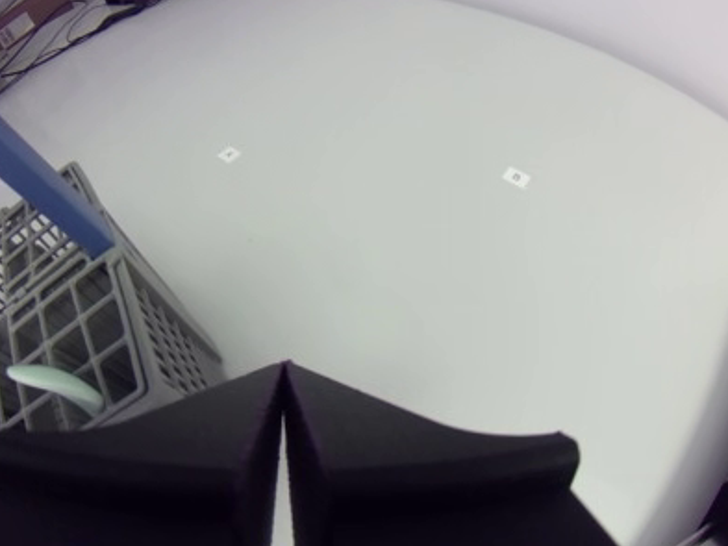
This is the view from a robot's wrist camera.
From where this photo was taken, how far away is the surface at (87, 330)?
11.7 centimeters.
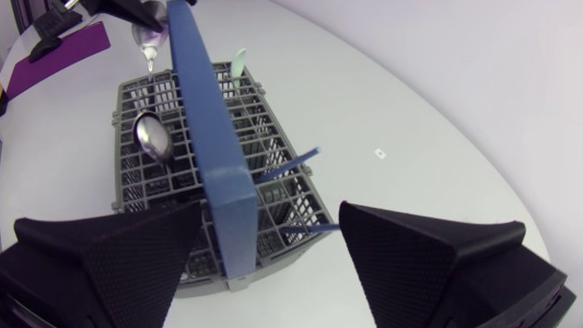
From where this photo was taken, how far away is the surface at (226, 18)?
60.3 centimeters.
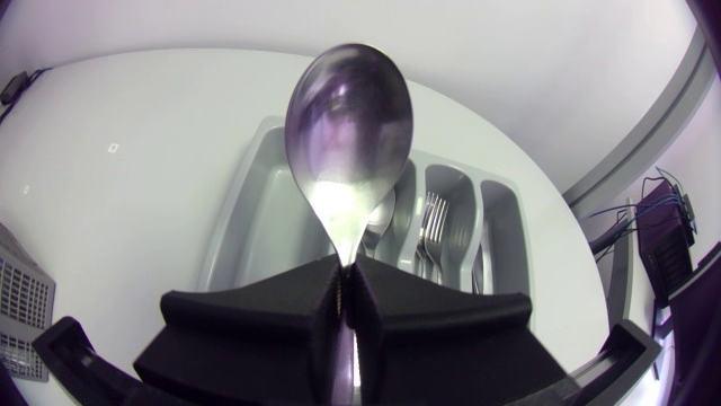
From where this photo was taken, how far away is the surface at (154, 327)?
15.1 centimeters.
